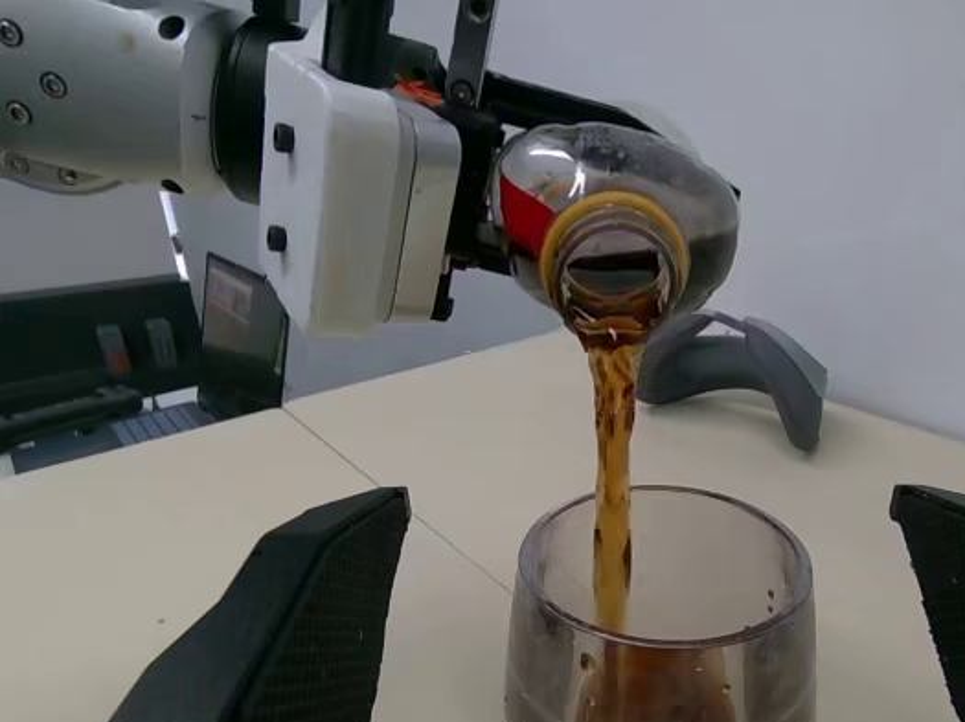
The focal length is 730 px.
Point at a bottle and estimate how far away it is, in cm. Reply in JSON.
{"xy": [618, 228], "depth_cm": 13.9}
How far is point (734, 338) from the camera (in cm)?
60.5
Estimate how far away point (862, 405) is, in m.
0.644
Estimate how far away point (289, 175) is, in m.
0.135
